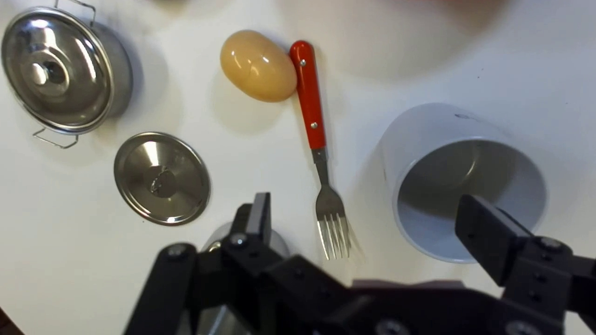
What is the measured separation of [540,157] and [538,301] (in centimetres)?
23.4

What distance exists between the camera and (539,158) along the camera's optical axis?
0.895 feet

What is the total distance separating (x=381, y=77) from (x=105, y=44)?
0.224 meters

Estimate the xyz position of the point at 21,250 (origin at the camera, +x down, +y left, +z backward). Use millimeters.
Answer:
(98, 332, -410)

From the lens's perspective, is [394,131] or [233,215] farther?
[233,215]

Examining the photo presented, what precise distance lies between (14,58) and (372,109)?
29.2 cm

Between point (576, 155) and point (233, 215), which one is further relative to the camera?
point (233, 215)

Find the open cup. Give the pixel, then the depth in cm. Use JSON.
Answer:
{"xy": [414, 135], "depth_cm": 21.7}

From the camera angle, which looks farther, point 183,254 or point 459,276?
point 459,276

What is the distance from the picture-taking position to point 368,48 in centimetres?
26.5

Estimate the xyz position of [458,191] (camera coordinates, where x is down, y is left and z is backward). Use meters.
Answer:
(0.019, -0.131, -0.281)

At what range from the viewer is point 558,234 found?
11.53 inches

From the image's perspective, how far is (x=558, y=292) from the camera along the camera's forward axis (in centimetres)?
8.7

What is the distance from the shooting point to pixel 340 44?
10.51 inches

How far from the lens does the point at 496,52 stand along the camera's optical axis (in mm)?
251

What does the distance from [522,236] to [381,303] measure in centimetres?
7.2

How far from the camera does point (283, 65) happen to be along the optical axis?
254mm

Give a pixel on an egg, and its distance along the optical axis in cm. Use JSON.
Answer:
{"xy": [259, 66], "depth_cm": 24.7}

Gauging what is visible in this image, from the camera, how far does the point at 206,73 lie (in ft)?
0.962
